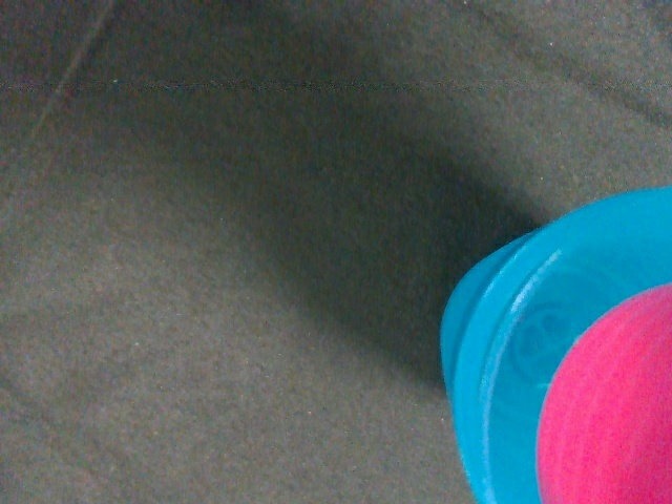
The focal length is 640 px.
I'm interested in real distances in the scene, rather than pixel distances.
The spot at [146, 160] and the spot at [603, 125] are 14 cm apart.
Measured from the camera, the spot at [603, 125] is 20 cm away.
The depth of the spot at [203, 95] is 20 cm.
The spot at [395, 385] has a depth from the camera of 20 cm.
From where the picture was taken, the spot at [71, 398] is about 20 cm away.
